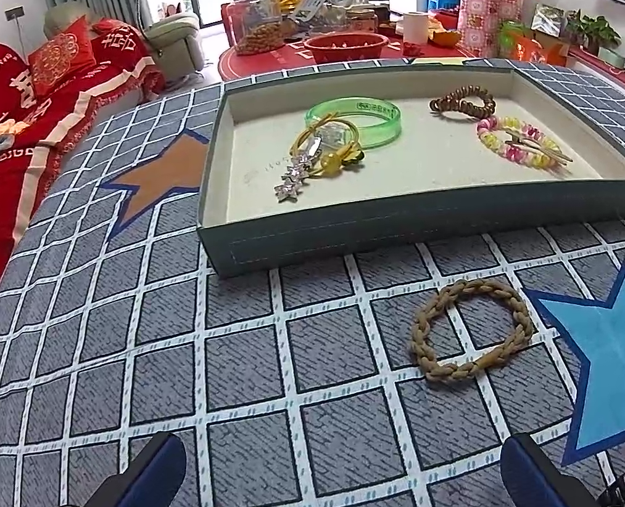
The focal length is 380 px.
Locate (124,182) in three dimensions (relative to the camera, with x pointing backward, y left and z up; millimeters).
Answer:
(-305, 164, 68)

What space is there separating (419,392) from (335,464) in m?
0.044

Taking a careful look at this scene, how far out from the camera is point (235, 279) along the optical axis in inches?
7.79

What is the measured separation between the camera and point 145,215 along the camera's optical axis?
0.258 meters

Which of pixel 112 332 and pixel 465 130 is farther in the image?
pixel 465 130

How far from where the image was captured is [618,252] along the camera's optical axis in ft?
0.587

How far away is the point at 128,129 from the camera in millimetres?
411

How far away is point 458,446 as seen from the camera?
12.0cm

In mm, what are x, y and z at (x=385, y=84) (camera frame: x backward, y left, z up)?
(-335, -65, 165)

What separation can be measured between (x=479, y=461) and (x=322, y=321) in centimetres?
9.1

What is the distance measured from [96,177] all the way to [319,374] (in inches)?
12.20

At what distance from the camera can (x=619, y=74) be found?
54.56 inches

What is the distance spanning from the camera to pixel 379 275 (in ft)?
0.609

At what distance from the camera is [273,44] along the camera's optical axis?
1056 millimetres

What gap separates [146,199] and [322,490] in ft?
0.795

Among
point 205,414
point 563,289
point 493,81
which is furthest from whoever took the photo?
point 493,81

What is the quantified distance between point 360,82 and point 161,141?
0.653 feet

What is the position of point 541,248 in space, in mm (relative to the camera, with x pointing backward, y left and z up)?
(-187, -127, 8)

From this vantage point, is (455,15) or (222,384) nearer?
(222,384)

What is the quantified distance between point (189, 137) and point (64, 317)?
21.0cm

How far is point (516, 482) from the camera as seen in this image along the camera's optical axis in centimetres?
8.3

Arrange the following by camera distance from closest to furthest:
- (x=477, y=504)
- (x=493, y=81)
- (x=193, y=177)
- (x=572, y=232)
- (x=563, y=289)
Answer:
1. (x=477, y=504)
2. (x=563, y=289)
3. (x=572, y=232)
4. (x=193, y=177)
5. (x=493, y=81)

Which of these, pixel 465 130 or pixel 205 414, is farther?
pixel 465 130
